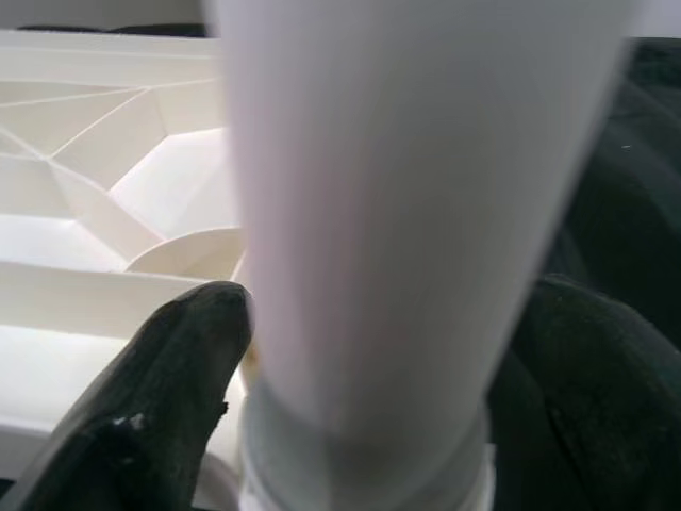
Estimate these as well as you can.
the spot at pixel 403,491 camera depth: 73 mm.
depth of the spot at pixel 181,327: 72 mm.
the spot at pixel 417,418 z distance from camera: 68 mm.
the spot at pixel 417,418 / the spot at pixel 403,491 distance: 16 mm.
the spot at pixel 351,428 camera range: 69 mm.
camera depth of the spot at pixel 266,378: 80 mm.
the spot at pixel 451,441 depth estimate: 75 mm.
